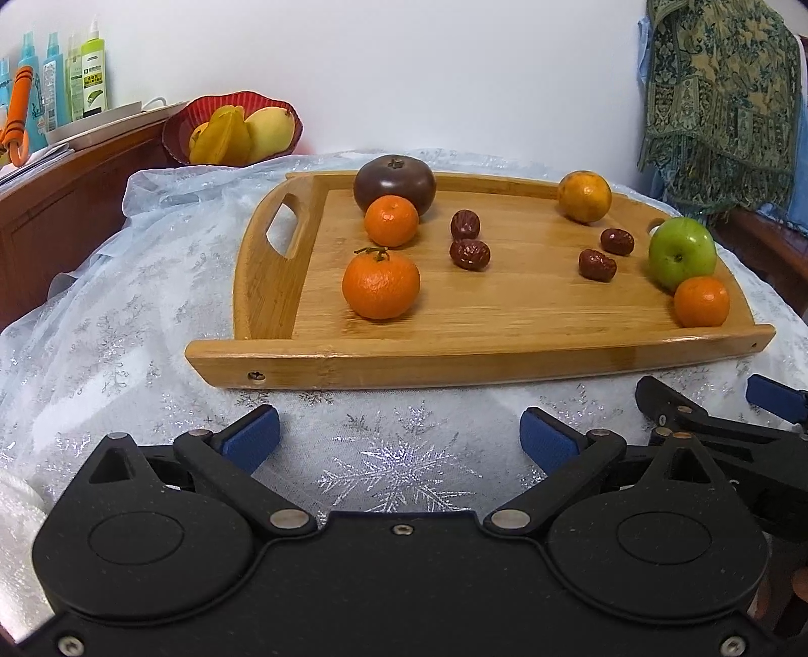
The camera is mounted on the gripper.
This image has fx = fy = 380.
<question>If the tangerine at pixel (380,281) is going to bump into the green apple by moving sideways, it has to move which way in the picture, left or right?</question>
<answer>right</answer>
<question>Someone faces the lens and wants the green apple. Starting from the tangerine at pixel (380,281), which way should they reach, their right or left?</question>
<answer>left</answer>
